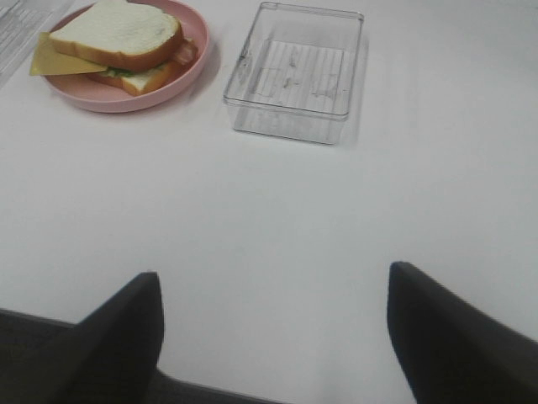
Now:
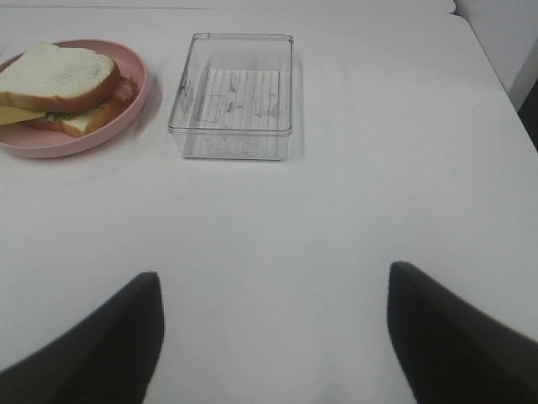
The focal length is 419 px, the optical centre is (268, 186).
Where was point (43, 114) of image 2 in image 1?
[105, 68]
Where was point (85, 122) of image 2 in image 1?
[143, 81]
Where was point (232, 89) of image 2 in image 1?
[292, 64]
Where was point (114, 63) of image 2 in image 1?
[179, 24]
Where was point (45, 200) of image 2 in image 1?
[98, 153]
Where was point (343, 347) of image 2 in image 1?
[369, 346]
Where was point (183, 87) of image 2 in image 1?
[243, 56]
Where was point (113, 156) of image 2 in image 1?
[166, 119]
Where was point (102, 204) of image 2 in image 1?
[150, 165]
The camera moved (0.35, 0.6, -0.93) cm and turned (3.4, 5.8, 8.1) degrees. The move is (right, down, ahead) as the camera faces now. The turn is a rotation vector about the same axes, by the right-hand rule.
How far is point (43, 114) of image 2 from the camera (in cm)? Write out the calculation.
Match in image 1: (105, 68)
Lens distortion: small
With the camera's turn undone = (105, 68) rotated by (-3.4, -5.8, -8.1) degrees = (43, 117)
Disparity in y = 117 - 114 = 3 px, too small to triangulate
Estimated depth: about 48.3 cm
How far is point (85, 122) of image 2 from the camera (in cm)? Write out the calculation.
Match in image 1: (143, 81)
Lens distortion: small
With the camera's turn undone = (143, 81) rotated by (-3.4, -5.8, -8.1) degrees = (85, 126)
Disparity in y = 126 - 122 = 4 px, too small to triangulate
Estimated depth: about 48.2 cm
